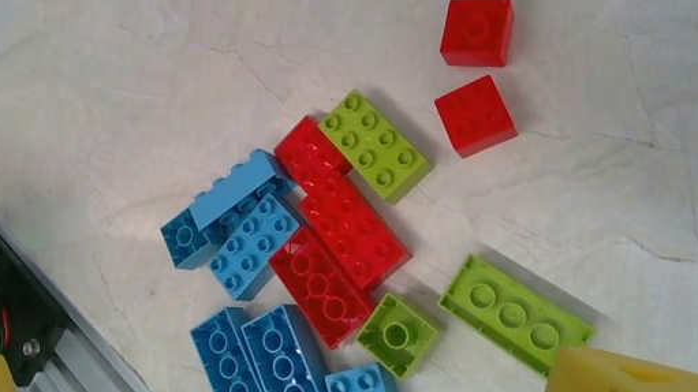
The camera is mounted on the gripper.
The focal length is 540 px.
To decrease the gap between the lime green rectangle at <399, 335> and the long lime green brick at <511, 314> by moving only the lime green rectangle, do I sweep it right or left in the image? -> right
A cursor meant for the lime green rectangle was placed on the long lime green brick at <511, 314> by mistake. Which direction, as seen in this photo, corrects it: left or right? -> left
